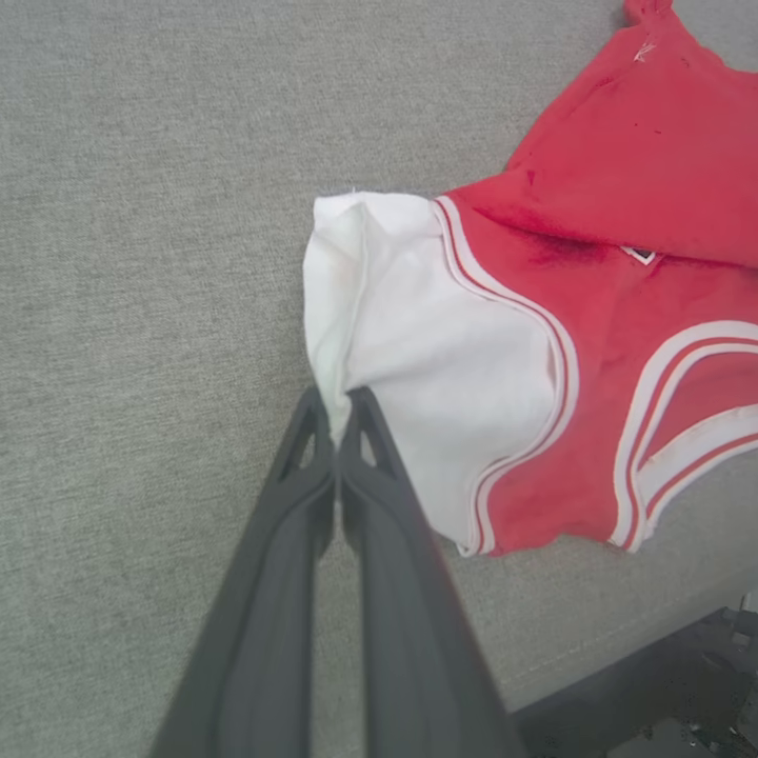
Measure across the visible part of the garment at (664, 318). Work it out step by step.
Physical size ≈ 19.2 cm
Opposite edges: (538, 122), (748, 448)
Size in pixels = sqrt((748 - 538)^2 + (448 - 122)^2) = 388 px
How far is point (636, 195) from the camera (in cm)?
24.6
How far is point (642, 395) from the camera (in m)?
0.226
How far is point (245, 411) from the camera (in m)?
0.188
